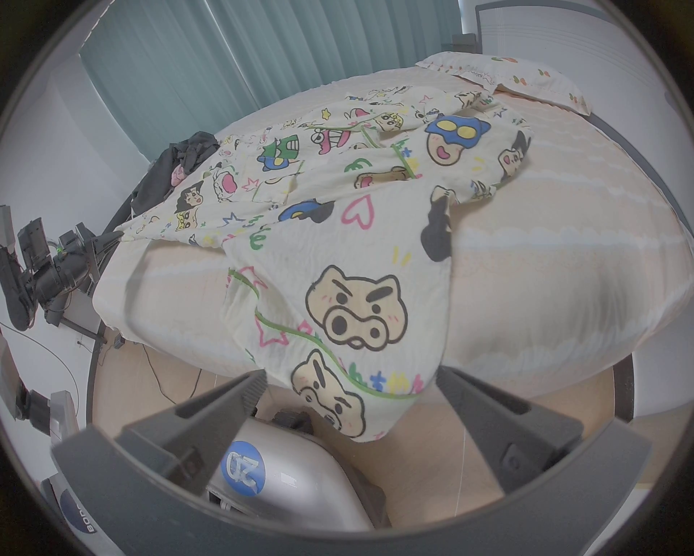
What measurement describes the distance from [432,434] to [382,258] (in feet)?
1.608

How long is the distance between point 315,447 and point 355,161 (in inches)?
14.94

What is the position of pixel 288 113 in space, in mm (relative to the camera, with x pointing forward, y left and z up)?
(455, 183, 517)

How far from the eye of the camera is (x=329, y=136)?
0.620ft

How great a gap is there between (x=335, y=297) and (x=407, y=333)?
42mm

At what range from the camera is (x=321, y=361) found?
0.309ft

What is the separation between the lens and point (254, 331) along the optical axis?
0.112m

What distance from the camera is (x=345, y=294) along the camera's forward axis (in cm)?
9.9

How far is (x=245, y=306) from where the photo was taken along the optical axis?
4.80 inches

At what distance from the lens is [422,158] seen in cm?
12.3

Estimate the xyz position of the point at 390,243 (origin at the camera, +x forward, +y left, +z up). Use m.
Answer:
(0.101, -0.024, 0.019)

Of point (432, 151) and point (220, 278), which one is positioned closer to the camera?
point (432, 151)

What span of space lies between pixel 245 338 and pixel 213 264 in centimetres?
8.9

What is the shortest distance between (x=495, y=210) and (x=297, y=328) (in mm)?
150

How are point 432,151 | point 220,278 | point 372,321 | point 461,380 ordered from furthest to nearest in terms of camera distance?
point 220,278
point 432,151
point 372,321
point 461,380

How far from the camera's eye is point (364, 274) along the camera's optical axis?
100mm

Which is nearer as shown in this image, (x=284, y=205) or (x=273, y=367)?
(x=273, y=367)

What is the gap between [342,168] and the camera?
0.139 meters

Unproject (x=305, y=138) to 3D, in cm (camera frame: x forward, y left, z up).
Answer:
(18.7, 4.9, 16.5)

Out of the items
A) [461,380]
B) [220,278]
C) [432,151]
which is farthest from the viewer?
[220,278]

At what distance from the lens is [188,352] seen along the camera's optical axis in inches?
5.99

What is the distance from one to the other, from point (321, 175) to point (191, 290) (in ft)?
0.539
